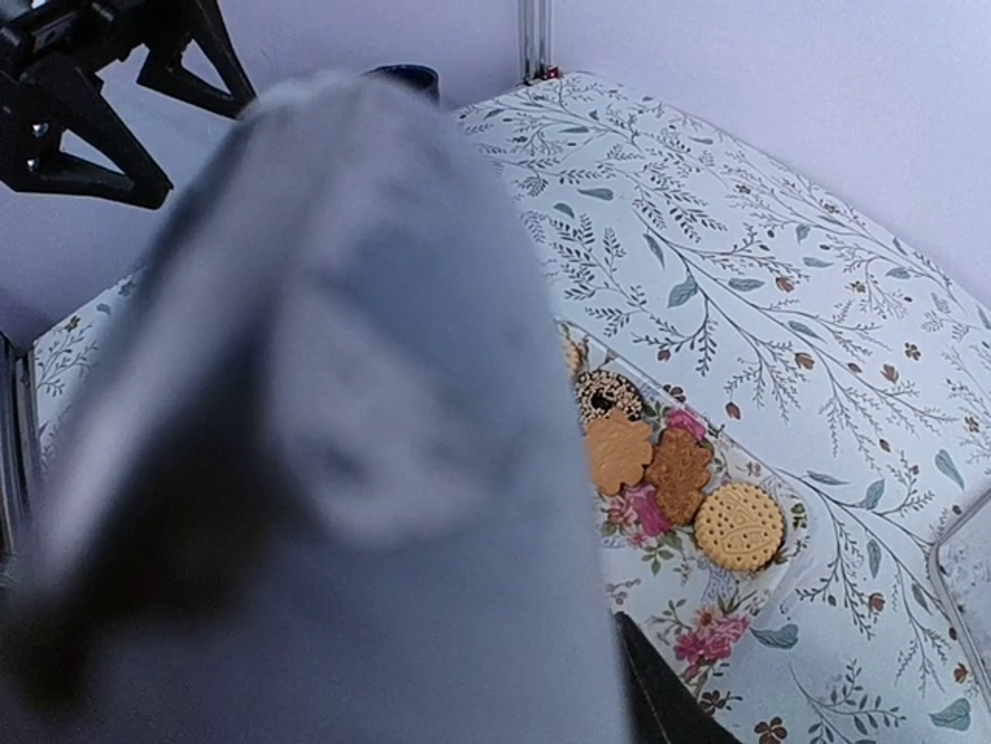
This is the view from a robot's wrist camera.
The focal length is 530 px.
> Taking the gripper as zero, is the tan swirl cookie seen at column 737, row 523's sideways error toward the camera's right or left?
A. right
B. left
A.
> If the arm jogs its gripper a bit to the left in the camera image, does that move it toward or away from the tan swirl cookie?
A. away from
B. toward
A.
